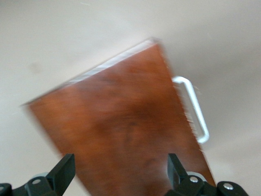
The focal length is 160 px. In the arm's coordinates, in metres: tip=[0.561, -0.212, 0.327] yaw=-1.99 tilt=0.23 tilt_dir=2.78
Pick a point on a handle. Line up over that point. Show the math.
Handle: at (195, 109)
Spot straight below the gripper: (124, 113)
Offset right in the picture ≈ 0.217 m
Offset up in the picture ≈ -0.082 m, ignoring height (the point only appears above the landing spot because of the viewpoint)
Picture right, in the arm's axes = (cos(yaw), sin(yaw)) = (cos(-1.99), sin(-1.99)) = (-0.407, -0.913)
Picture up, in the arm's axes = (-sin(yaw), cos(yaw)) = (0.913, -0.407)
Move = offset right · picture right + offset up · picture up = 0.217 · (-0.407, -0.913) + (-0.082) · (0.913, -0.407) = (-0.163, -0.165) m
Goal = tip + move = (0.561, -0.212) + (-0.163, -0.165) = (0.398, -0.377) m
Distance to move = √((-0.163)² + (-0.165)²) = 0.232 m
Already lined up (within 0.02 m)? 0.232 ≥ 0.02, so no
